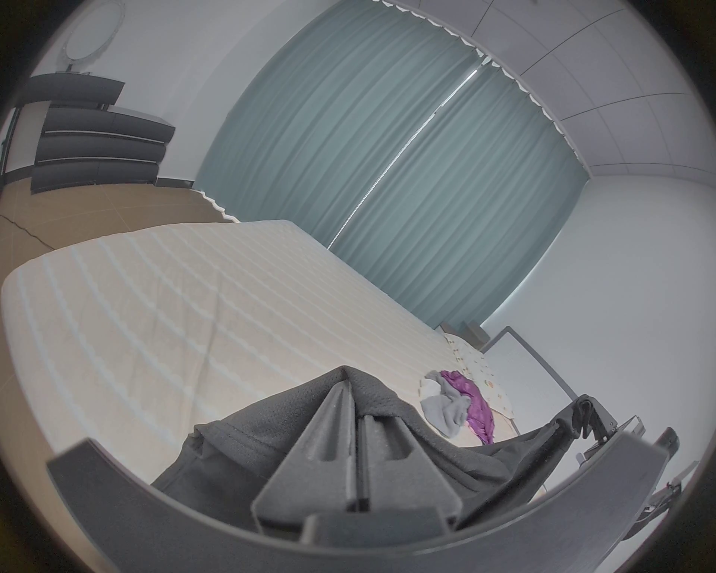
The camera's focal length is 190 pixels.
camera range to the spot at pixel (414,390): 2.1 feet
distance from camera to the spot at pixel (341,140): 4.5 feet
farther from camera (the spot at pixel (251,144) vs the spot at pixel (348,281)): the spot at pixel (251,144)
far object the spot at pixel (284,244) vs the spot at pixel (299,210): the spot at pixel (299,210)
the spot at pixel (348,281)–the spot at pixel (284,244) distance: 1.3 feet
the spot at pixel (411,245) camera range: 5.3 feet
